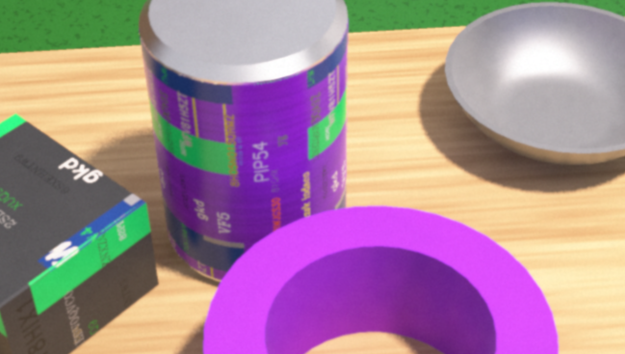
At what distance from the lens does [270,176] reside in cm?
41.2

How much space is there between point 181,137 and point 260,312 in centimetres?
6.9

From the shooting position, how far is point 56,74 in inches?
21.84

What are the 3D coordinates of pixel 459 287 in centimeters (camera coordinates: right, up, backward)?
(5.1, -3.9, -40.1)

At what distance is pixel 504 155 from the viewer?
0.51 meters

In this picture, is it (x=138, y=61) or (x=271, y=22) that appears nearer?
(x=271, y=22)

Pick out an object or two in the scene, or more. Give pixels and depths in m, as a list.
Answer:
- can (245, 102): 0.387 m
- box (27, 247): 0.408 m
- bowl (565, 82): 0.539 m

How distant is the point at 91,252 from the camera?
41.4 centimetres

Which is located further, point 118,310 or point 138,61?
point 138,61

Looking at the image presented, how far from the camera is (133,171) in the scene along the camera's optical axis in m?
0.51

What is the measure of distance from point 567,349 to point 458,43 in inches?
6.18

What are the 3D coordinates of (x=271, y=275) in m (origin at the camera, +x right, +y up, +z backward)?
(-0.014, -0.034, -0.396)

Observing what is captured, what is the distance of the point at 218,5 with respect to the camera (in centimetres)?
40.6

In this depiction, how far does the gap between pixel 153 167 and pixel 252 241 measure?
0.301 ft

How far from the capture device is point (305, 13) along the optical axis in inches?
15.81

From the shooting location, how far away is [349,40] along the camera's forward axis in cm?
57.1

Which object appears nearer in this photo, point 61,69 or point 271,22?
point 271,22

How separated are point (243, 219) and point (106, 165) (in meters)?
0.11
